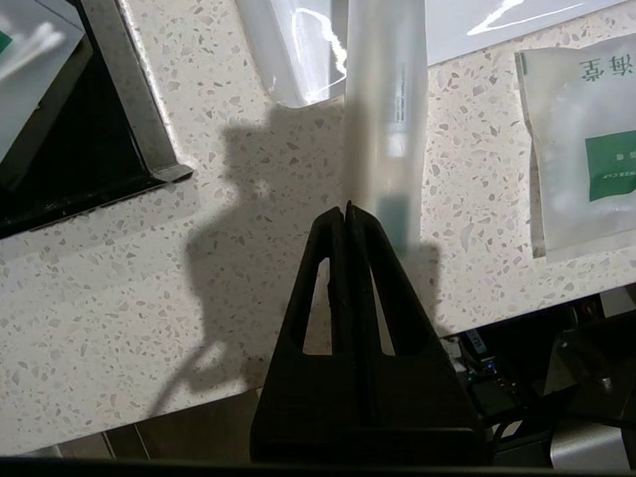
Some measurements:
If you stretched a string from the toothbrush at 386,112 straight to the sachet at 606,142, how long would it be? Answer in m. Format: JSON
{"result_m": 0.092}

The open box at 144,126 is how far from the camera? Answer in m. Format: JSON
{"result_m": 0.175}

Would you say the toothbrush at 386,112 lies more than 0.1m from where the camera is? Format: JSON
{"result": true}

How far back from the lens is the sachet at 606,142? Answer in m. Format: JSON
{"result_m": 0.182}

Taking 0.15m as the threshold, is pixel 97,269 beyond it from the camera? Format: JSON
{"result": true}

